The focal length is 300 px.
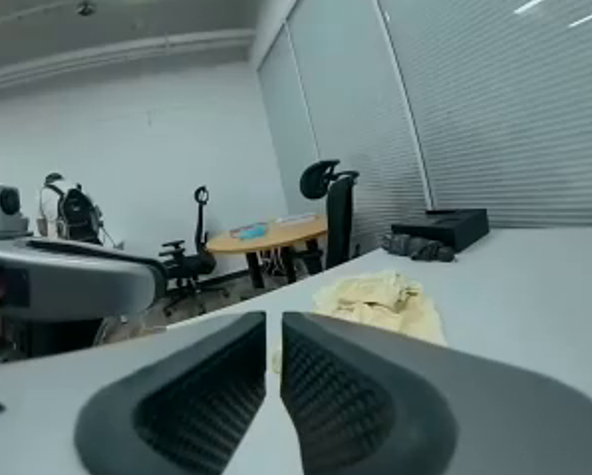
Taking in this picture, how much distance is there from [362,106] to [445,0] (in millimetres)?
766

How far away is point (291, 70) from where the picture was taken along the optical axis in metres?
2.246

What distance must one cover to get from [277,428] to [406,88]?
134.8 cm

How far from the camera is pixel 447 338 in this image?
18.77 inches

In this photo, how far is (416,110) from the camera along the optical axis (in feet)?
3.994

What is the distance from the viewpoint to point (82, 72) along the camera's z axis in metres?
2.563

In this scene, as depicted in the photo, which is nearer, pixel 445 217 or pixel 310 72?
pixel 445 217

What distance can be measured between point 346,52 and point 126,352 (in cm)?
183.7

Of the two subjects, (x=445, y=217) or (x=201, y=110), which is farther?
(x=201, y=110)

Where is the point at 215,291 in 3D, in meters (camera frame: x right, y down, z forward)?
(-0.829, 0.576, 3.147)

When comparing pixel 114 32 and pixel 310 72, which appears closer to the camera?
pixel 310 72

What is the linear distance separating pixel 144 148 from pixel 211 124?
2.604ft

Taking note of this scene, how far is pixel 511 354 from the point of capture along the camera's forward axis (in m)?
0.384

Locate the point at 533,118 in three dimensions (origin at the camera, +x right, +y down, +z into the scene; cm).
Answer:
(75.0, -32.7, 75.5)

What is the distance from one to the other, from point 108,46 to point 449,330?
11.076 feet

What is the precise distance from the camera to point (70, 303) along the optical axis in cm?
11.7

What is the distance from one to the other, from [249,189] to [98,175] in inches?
65.65

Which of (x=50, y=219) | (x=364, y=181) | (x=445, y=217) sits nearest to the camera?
(x=445, y=217)

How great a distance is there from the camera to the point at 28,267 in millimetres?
105

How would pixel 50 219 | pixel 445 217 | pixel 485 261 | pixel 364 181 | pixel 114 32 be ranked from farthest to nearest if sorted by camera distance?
pixel 114 32 > pixel 50 219 > pixel 364 181 > pixel 445 217 > pixel 485 261

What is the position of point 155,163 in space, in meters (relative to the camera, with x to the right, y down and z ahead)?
(-1.514, -0.742, 2.975)

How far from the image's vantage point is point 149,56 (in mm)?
2557

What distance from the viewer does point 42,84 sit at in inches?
95.83
